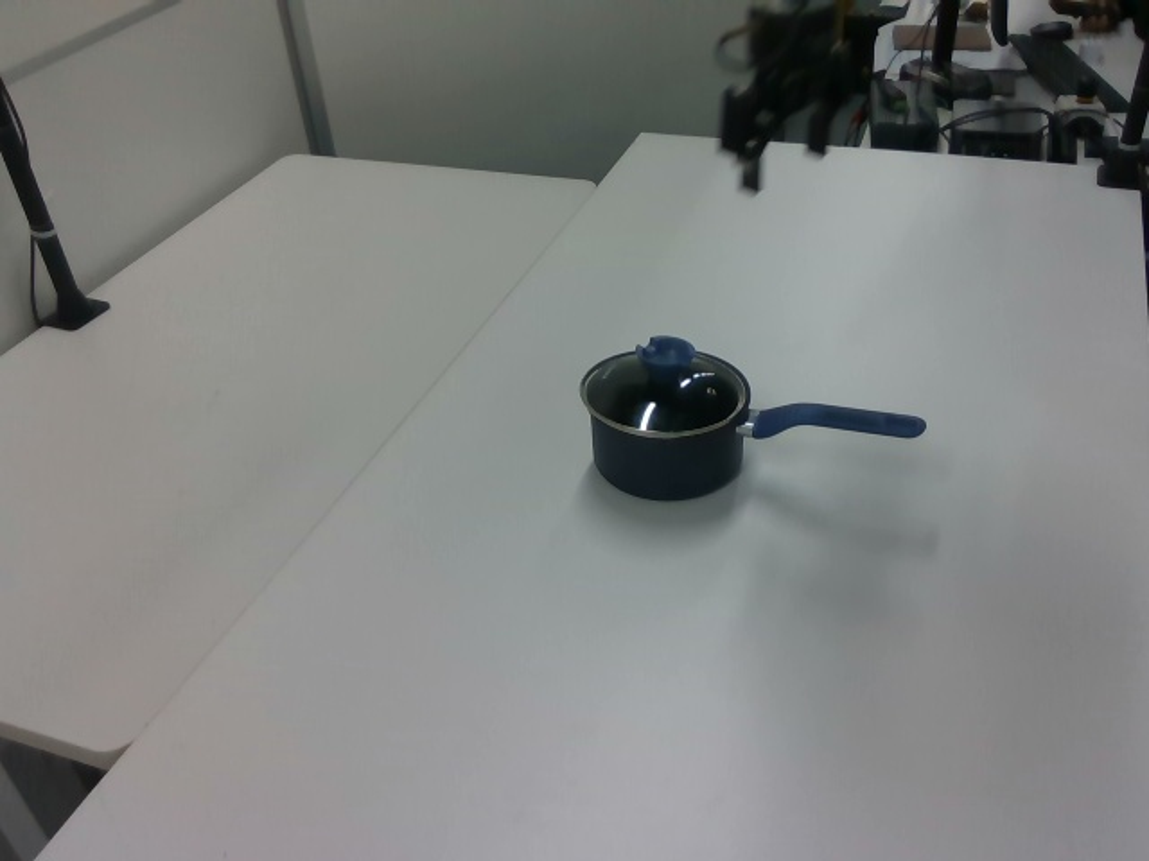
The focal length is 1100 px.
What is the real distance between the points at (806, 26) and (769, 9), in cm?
4.1
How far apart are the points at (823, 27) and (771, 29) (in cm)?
4.3
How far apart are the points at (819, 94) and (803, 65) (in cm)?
6.3
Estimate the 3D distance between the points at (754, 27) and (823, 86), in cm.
9.5
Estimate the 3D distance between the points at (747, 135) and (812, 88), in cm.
7.8
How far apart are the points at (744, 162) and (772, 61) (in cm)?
9.5
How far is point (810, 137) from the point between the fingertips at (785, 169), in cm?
4.6
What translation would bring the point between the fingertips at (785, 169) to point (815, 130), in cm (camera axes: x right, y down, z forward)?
3.0, -3.9, 0.5
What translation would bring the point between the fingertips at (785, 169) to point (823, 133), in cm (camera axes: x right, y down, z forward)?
3.6, -3.4, 0.0
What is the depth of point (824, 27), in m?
0.914
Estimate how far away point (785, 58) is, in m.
0.925
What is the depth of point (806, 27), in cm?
90.6
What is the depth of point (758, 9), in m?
0.920
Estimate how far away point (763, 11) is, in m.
0.916
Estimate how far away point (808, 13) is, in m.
0.906
